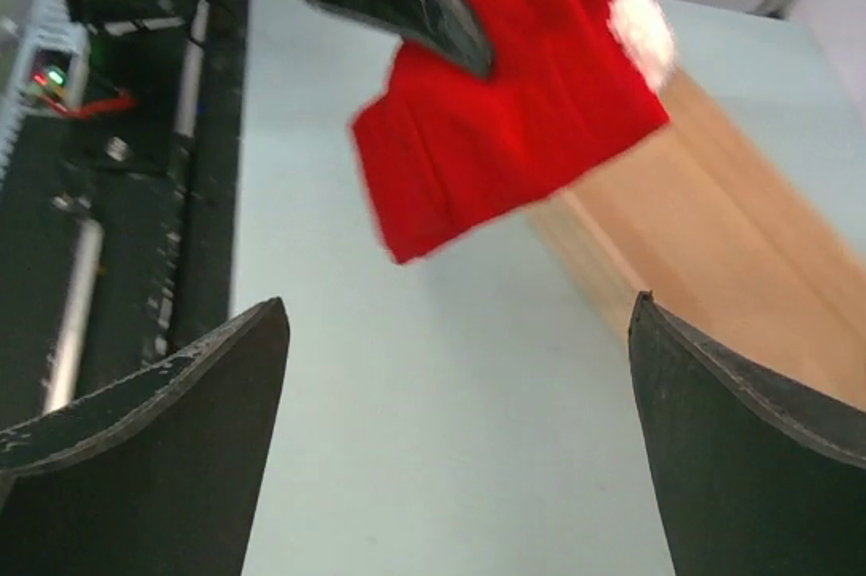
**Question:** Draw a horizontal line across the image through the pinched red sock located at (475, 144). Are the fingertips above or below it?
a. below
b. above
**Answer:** a

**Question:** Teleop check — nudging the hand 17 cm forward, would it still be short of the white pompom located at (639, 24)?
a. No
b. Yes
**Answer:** a

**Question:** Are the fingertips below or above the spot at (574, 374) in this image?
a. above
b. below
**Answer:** a

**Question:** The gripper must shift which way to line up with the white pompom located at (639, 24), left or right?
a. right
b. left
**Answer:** a

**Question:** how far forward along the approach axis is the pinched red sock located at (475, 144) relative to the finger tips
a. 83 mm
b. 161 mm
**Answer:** a

